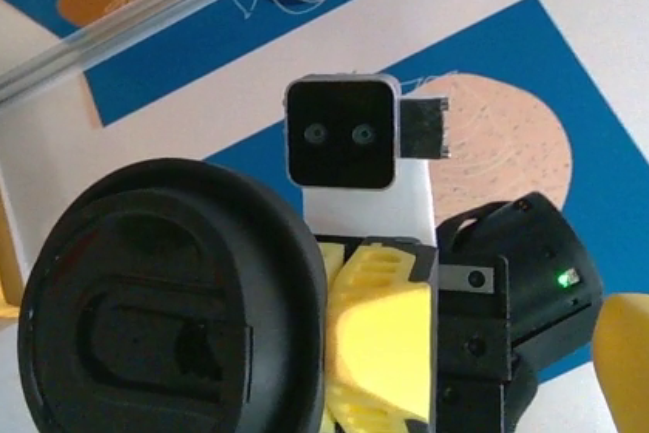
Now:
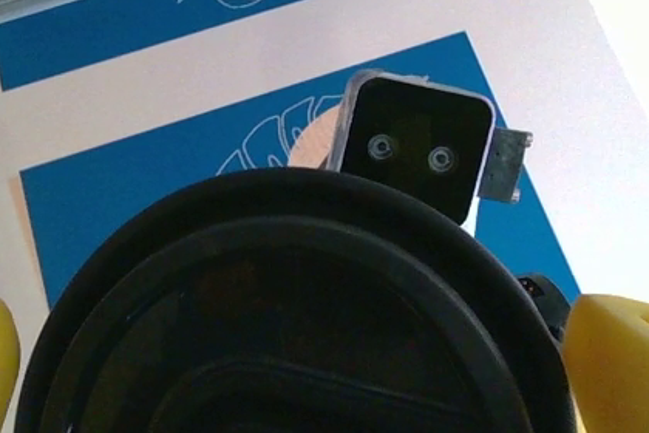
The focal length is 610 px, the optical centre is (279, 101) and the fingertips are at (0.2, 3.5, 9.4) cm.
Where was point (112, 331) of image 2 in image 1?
[41, 282]
